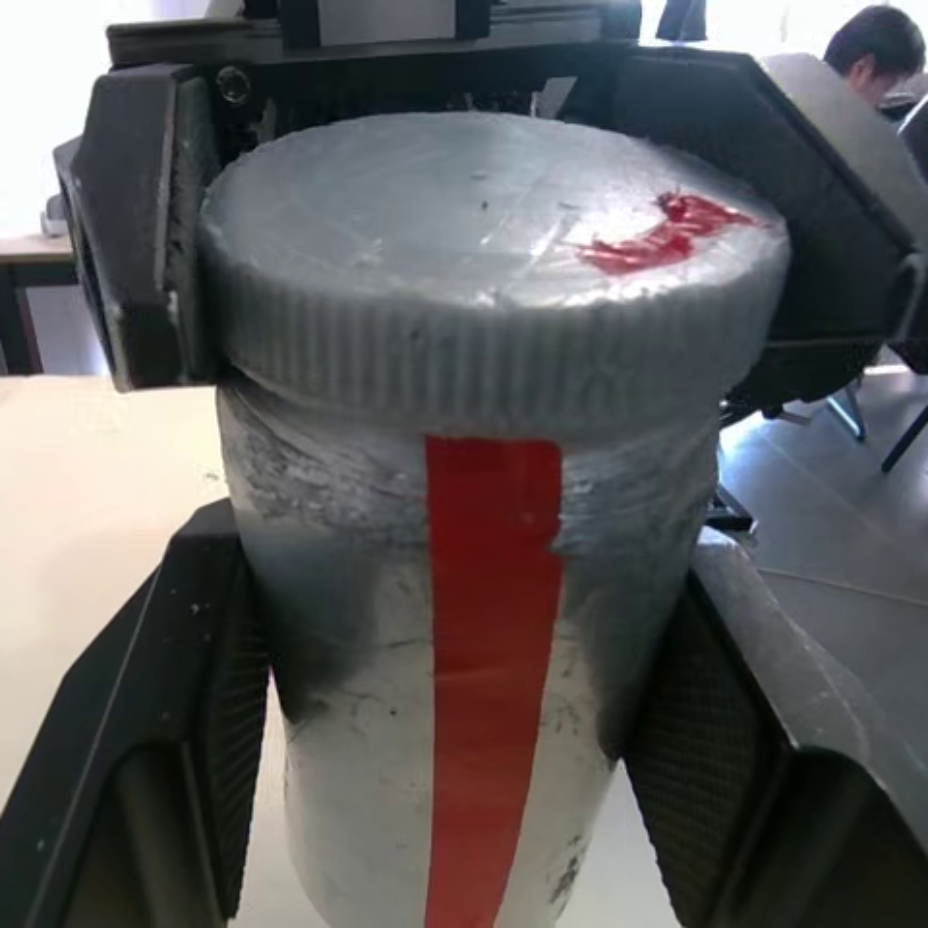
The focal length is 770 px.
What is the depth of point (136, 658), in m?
0.06
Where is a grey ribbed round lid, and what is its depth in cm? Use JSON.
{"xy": [536, 333], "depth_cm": 5.2}
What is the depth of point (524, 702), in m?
0.07
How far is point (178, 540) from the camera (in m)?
0.07
